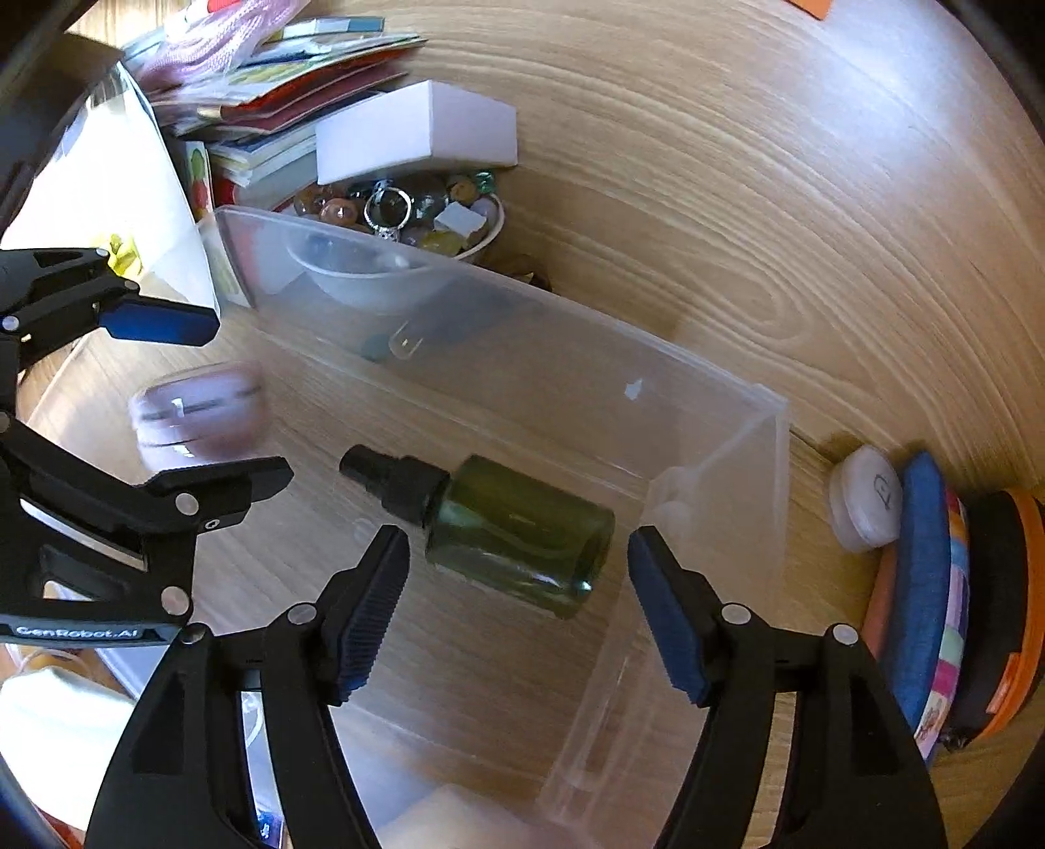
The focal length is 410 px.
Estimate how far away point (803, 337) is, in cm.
17.4
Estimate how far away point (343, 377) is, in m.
0.183
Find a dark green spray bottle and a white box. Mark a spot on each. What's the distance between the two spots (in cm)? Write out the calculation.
Dark green spray bottle: at (516, 535), depth ≈ 11.2 cm
White box: at (430, 125), depth ≈ 11.5 cm
Gap across the image ≈ 14.6 cm
Depth gap = 11.5 − 11.2 = 0.3 cm
Distance = √(gap across the image² + depth gap²) = √(14.6² + 0.3²) = 14.6 cm
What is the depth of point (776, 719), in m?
0.130
